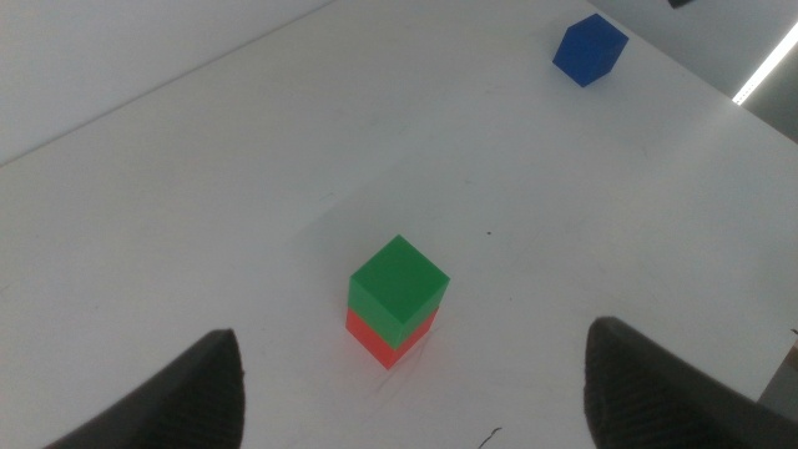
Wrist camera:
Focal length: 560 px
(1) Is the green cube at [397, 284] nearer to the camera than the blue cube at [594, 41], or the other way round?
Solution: I'd say the green cube.
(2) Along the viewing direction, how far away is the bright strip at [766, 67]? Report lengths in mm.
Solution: I'd say 733 mm.
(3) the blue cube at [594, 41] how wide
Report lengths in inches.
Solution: Around 2.7 in, I'd say.
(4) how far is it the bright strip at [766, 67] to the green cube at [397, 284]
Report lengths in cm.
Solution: It's about 64.2 cm.
